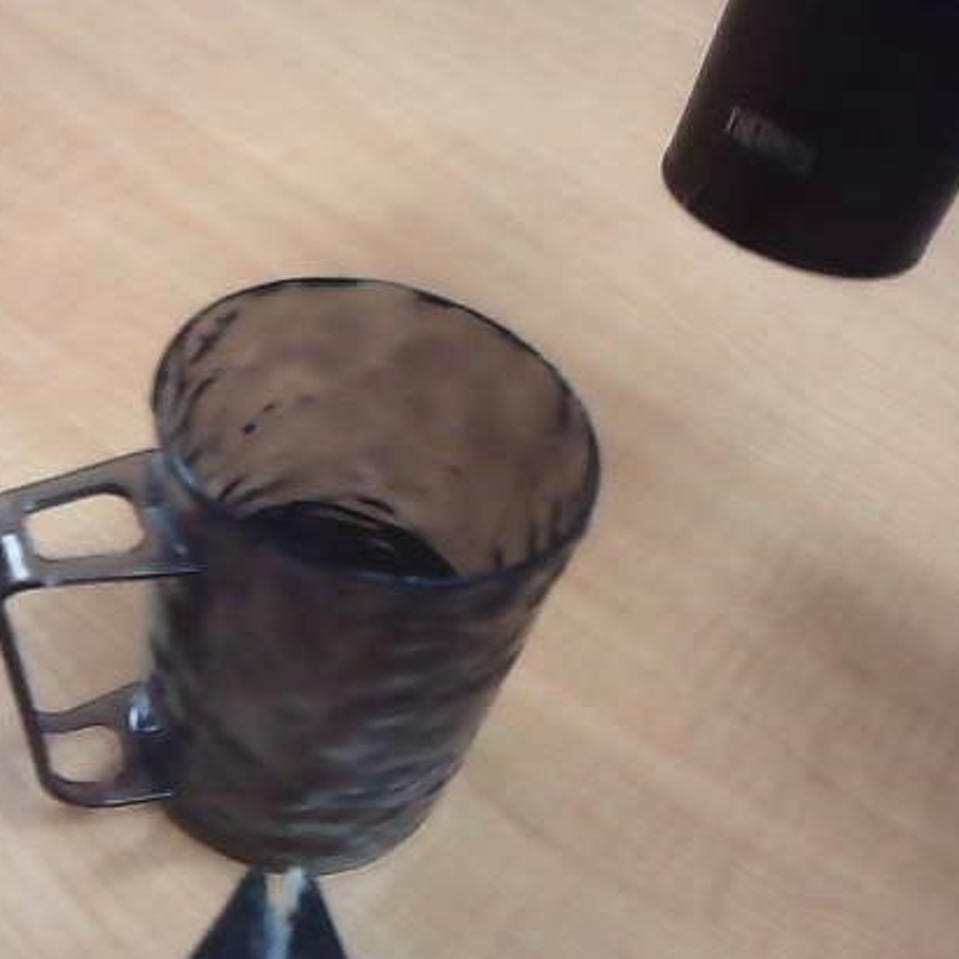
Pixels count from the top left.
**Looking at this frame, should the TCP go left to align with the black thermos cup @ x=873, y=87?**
No

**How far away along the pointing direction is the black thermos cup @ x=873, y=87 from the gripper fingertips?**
Around 0.149 m forward.

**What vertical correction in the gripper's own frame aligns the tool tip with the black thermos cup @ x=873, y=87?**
You'd move 0.048 m up.

